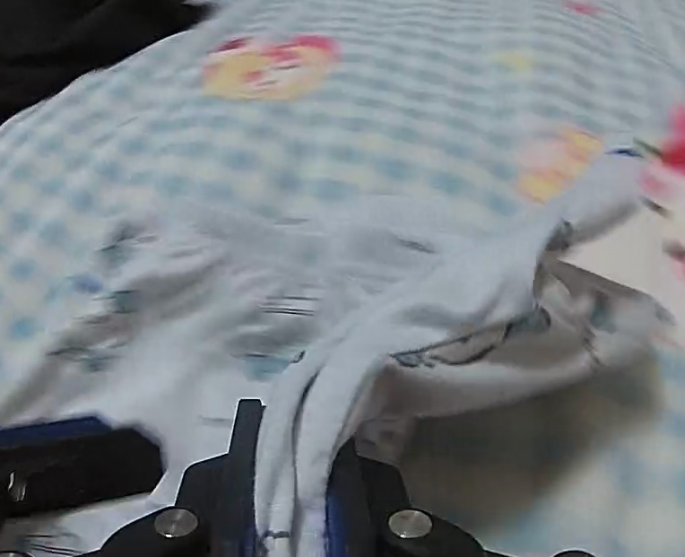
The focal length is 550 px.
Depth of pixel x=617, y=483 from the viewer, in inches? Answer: Approximately 5.8 in.
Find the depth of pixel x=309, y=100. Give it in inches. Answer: Approximately 13.4 in.
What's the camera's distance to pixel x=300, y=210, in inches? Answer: Approximately 10.5 in.
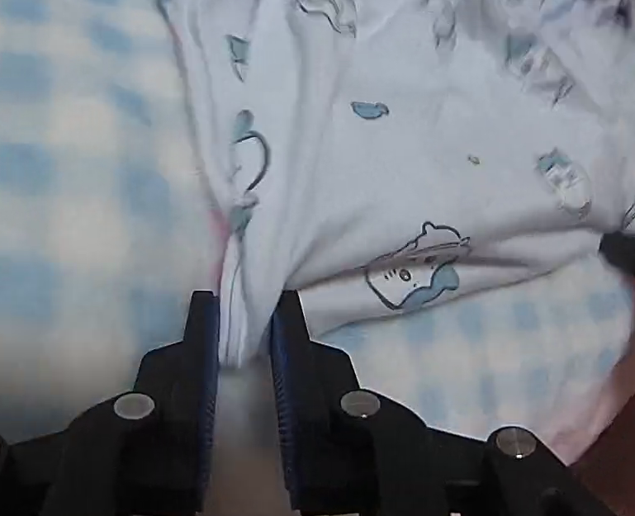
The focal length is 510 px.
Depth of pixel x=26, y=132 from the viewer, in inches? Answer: Approximately 3.9 in.
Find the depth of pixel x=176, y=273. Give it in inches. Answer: Approximately 4.4 in.
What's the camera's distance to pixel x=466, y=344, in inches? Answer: Approximately 6.8 in.
